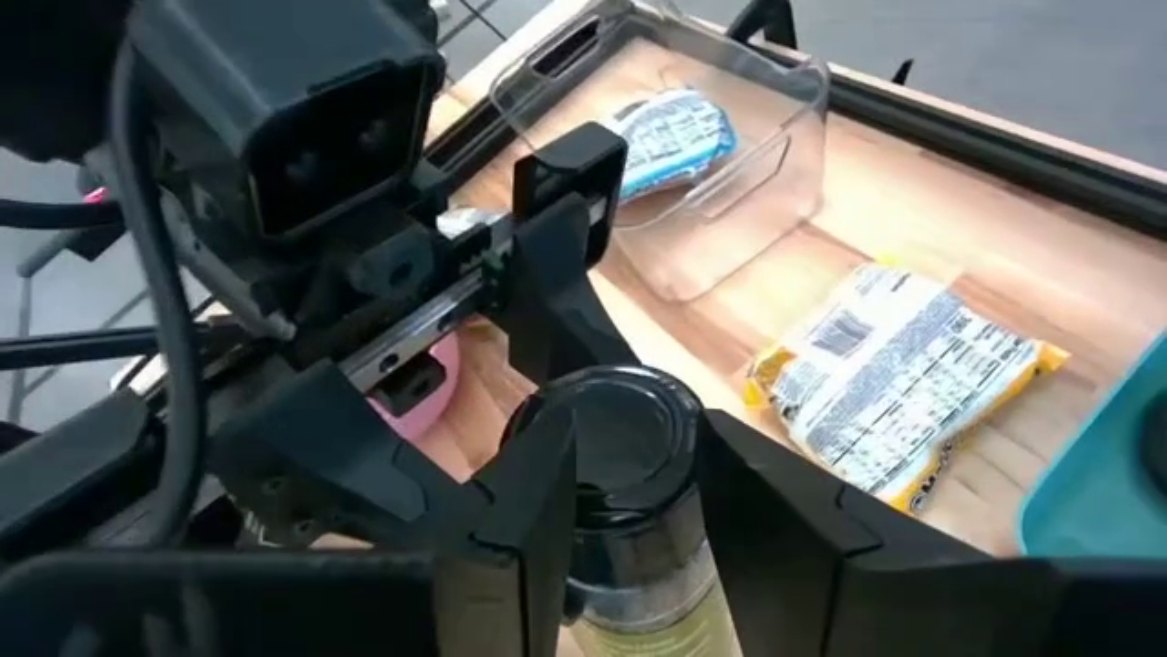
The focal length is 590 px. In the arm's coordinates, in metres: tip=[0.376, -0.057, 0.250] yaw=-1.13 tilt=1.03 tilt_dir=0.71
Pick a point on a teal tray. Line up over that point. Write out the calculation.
Teal tray: at (1091, 513)
Spot straight below the gripper: (652, 445)
Gap right in the image ≈ 0.139 m
Gap up in the image ≈ 0.043 m (measured in the arm's xy plane; from this camera angle, the point appears below the landing spot)
Image right, in the arm's axes = (cos(yaw), sin(yaw)) = (cos(-1.13), sin(-1.13)) = (0.427, -0.904)
Image up, in the arm's axes = (-sin(yaw), cos(yaw)) = (0.904, 0.427)
Move = gap right × image right + gap up × image up = 0.139 × (0.427, -0.904) + 0.043 × (0.904, 0.427) = (0.098, -0.107) m
New position = tip + move = (0.376, -0.057) + (0.098, -0.107) = (0.474, -0.164) m
Length of the move = √(0.098² + (-0.107)²) = 0.145 m
Already lined up (within 0.02 m)? 0.145 ≥ 0.02, so no
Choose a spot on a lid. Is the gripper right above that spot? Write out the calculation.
Lid: at (633, 409)
Spot straight below the gripper: (652, 445)
Gap right in the image ≈ -0.005 m
Gap up in the image ≈ 0.011 m
Image right, in the arm's axes = (cos(yaw), sin(yaw)) = (cos(-1.13), sin(-1.13)) = (0.427, -0.904)
Image up, in the arm's axes = (-sin(yaw), cos(yaw)) = (0.904, 0.427)
Move = gap right × image right + gap up × image up = -0.005 × (0.427, -0.904) + 0.011 × (0.904, 0.427) = (0.008, 0.009) m
New position = tip + move = (0.376, -0.057) + (0.008, 0.009) = (0.384, -0.048) m
Length of the move = √(0.008² + 0.009²) = 0.012 m
Lined up (within 0.02 m)? 0.012 < 0.02, so yes
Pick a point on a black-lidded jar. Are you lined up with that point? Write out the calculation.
Black-lidded jar: at (646, 601)
Spot straight below the gripper: (652, 445)
Gap right in the image ≈ -0.011 m
Gap up in the image ≈ -0.023 m
Image right, in the arm's axes = (cos(yaw), sin(yaw)) = (cos(-1.13), sin(-1.13)) = (0.427, -0.904)
Image up, in the arm's axes = (-sin(yaw), cos(yaw)) = (0.904, 0.427)
Move = gap right × image right + gap up × image up = -0.011 × (0.427, -0.904) + (-0.023) × (0.904, 0.427) = (-0.025, 0.000) m
New position = tip + move = (0.376, -0.057) + (-0.025, 0.000) = (0.351, -0.057) m
Length of the move = √((-0.025)² + 0.000²) = 0.025 m
Lined up (within 0.02 m)? 0.025 ≥ 0.02, so no
